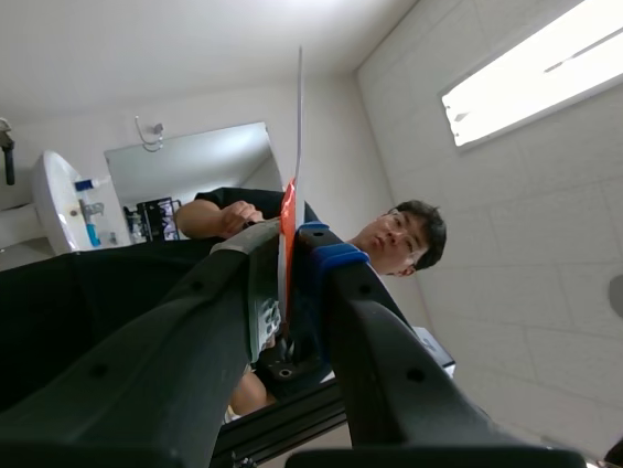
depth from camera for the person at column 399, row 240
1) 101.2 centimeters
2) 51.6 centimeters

1

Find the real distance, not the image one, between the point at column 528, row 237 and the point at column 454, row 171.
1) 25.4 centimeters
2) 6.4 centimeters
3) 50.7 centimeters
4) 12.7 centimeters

3

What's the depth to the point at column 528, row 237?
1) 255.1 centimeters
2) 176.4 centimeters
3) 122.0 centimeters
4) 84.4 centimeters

2

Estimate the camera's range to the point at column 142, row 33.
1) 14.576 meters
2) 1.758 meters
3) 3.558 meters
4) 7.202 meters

2

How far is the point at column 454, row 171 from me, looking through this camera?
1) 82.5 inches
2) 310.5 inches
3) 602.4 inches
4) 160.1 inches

1

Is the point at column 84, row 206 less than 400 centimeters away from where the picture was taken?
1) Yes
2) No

1

